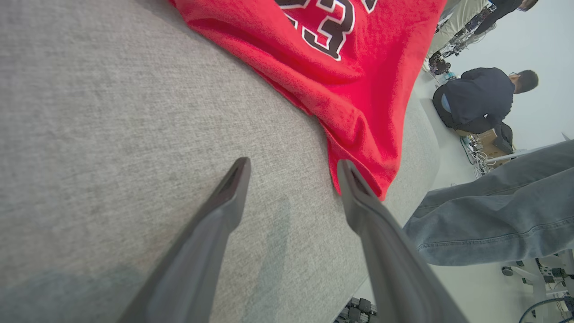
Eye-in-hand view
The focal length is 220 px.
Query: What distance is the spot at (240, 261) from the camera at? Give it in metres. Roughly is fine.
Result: The spot at (240, 261) sits about 0.10 metres away.
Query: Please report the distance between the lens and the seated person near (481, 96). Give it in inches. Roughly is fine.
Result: I'd estimate 68 inches.
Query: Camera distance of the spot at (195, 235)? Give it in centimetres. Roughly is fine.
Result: Its depth is about 7 centimetres.
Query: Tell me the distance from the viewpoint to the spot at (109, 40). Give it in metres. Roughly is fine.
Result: Somewhere near 0.09 metres.
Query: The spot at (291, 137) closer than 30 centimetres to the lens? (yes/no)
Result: yes
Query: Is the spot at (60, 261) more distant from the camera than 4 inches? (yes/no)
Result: no
